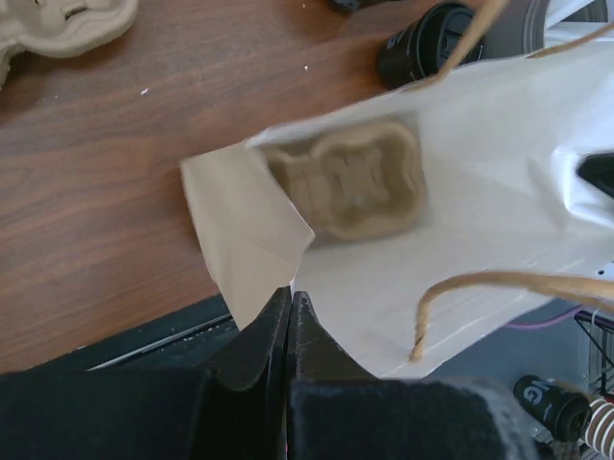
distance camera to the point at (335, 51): 429 mm.
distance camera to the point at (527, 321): 690 mm.
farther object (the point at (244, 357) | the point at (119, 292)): The point at (119, 292).
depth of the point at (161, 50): 356 mm.
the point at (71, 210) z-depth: 353 mm.
